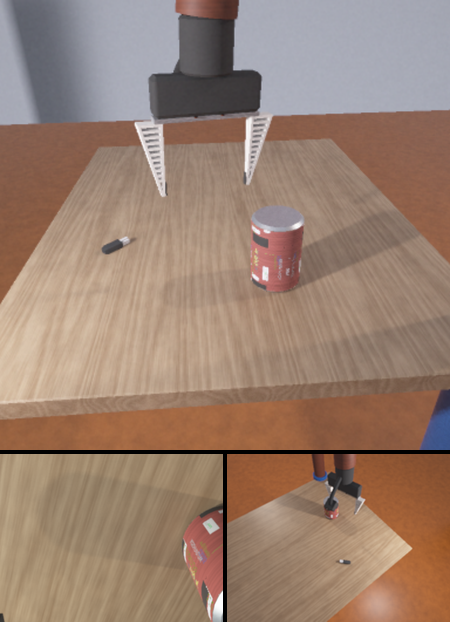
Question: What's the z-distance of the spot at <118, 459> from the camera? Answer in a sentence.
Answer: Looking through the camera, the spot at <118, 459> is about 24.9 centimetres away.

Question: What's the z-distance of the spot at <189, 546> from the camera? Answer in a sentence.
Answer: Looking through the camera, the spot at <189, 546> is about 24.9 centimetres away.

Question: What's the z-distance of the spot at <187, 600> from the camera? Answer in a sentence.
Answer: Looking through the camera, the spot at <187, 600> is about 30.8 centimetres away.

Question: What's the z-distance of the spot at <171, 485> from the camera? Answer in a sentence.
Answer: Looking through the camera, the spot at <171, 485> is about 25.8 centimetres away.

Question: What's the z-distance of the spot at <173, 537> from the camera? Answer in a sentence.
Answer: Looking through the camera, the spot at <173, 537> is about 27.8 centimetres away.

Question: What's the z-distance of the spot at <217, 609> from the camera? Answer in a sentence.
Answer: Looking through the camera, the spot at <217, 609> is about 18.0 centimetres away.

